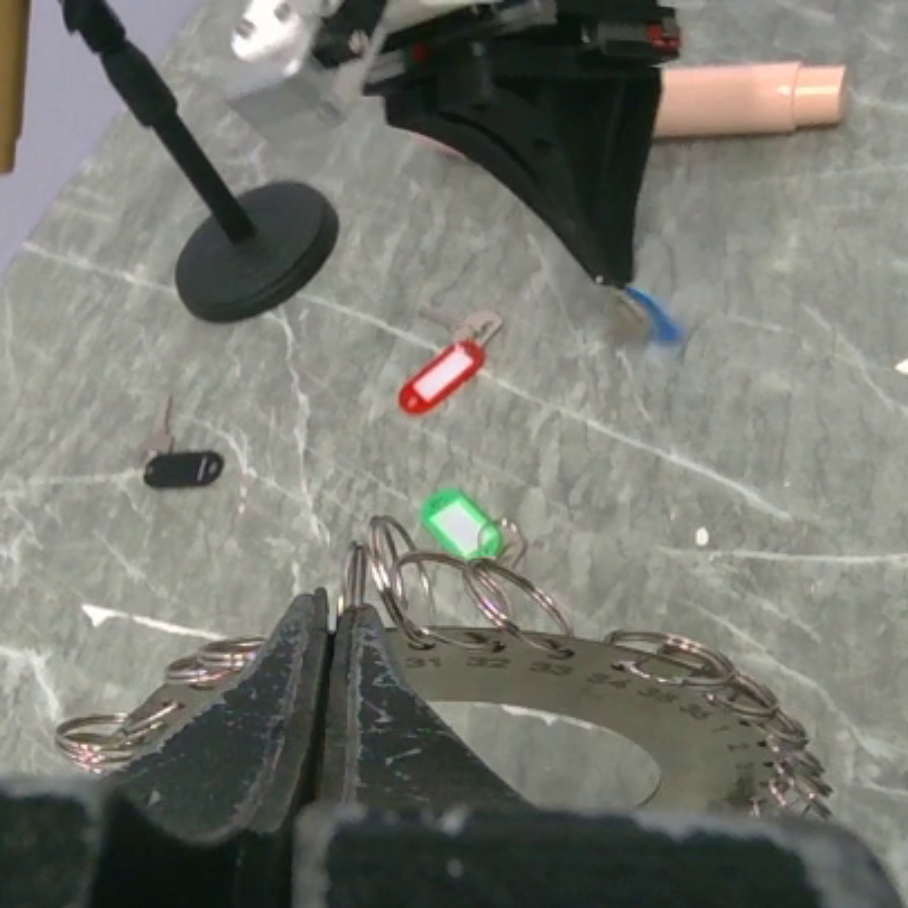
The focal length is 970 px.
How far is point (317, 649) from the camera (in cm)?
12.0
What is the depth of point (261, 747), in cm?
8.9
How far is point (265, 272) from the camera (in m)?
0.574
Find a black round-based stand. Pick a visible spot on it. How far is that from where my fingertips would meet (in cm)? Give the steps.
Where the fingertips would meet: pixel (341, 622), depth: about 14.9 cm
Black round-based stand: pixel (241, 276), depth: about 58.2 cm
Forward = object depth - fingertip depth = 58.2 - 14.9 = 43.3 cm
Right of the fingertips: about -7.8 cm
Down from the fingertips: about -15.7 cm
Distance = sqrt(forward^2 + right^2 + down^2) = sqrt(43.3^2 + (-7.8)^2 + (-15.7)^2) = 46.7 cm
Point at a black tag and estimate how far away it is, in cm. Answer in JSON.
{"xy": [175, 469], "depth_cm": 52.7}
